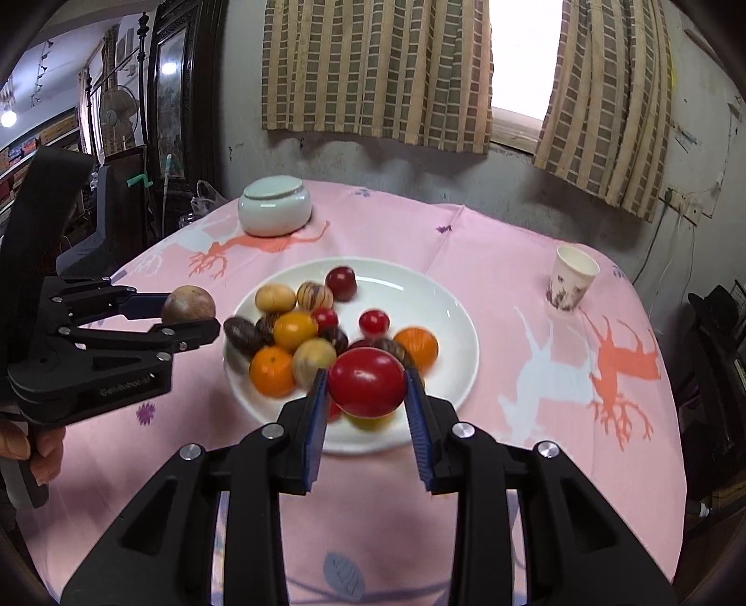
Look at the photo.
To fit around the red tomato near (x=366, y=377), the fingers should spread 31mm.
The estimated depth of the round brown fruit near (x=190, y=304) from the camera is 159mm.
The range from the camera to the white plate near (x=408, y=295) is 350mm.
